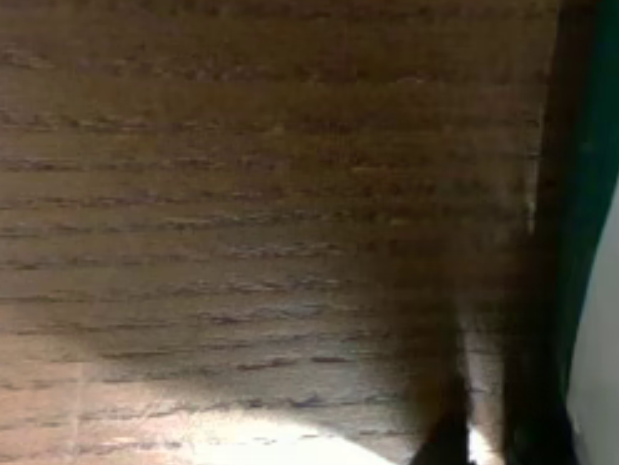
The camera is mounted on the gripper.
Camera distance of the surface at 215,206? Use centimeters.
=> 7.6 cm.
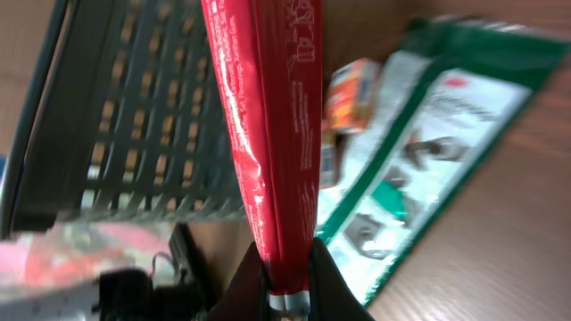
Camera distance of the surface at 441,209? Use centimeters.
=> 23.6 cm.
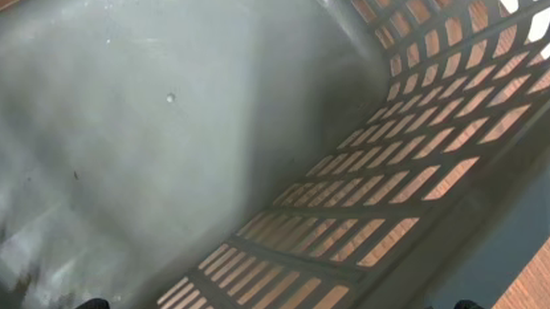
Camera distance of the surface at 261,62? Use centimeters.
=> 38.0 cm.
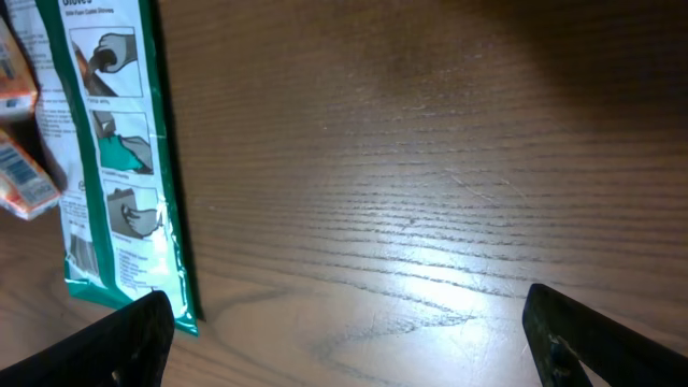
Camera distance of the surface at 43,154? Use centimeters.
=> 26.4 cm.
